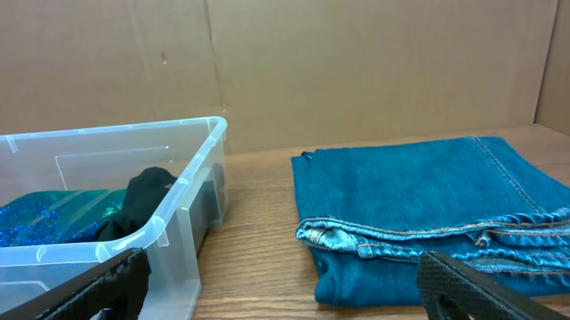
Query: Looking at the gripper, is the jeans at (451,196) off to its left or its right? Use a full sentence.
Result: To line up with the jeans at (451,196), the gripper must shift right.
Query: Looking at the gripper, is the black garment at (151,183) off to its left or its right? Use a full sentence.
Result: To line up with the black garment, the gripper must shift left.
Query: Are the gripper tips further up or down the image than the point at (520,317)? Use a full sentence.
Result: In the image, the gripper tips appear further up.
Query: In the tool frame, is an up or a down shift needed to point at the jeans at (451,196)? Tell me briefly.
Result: Move the gripper down.
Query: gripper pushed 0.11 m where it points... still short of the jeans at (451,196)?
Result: yes
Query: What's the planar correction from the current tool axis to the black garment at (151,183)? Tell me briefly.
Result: It's 0.181 m to the left and 0.124 m down.
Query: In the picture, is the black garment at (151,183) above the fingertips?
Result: Yes.
